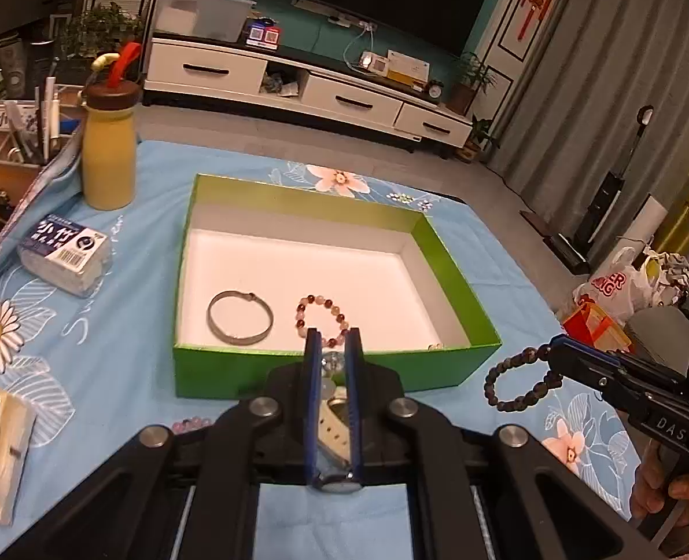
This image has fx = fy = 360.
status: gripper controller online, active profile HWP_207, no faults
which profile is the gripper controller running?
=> it's running profile HWP_207.
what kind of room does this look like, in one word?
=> livingroom
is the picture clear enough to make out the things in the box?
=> yes, it's a bit soft but the things in the box are easy to make out.
need distance the watch @ x=334, y=425 to the yellow bottle @ x=109, y=153
Report lengths in centimetres.
=> 33.9 centimeters.
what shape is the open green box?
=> the green box is rectangular.
